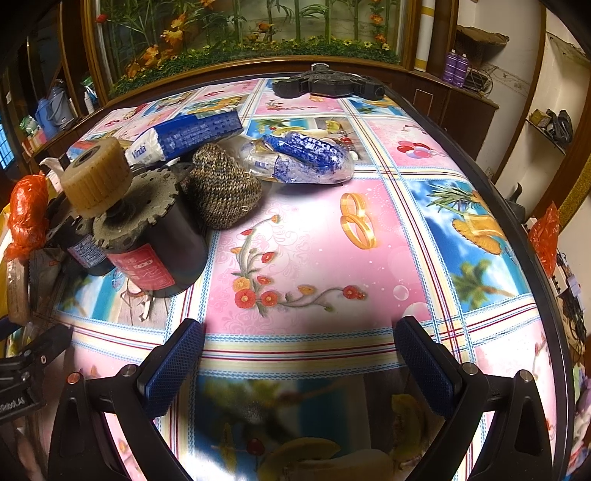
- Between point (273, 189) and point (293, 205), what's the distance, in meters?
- Taking depth into account, point (273, 189) and point (293, 205) are 0.025 meters apart.
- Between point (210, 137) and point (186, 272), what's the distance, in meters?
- Taking depth into account, point (210, 137) and point (186, 272) are 0.085 meters apart.
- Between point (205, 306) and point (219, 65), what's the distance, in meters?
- Taking depth into account, point (205, 306) and point (219, 65) are 1.258 meters apart.
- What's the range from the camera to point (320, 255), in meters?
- From the lens, point (320, 255) is about 0.140 meters away.
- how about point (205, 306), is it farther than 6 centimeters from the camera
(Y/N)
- Y
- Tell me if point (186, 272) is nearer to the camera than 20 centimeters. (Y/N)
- Y
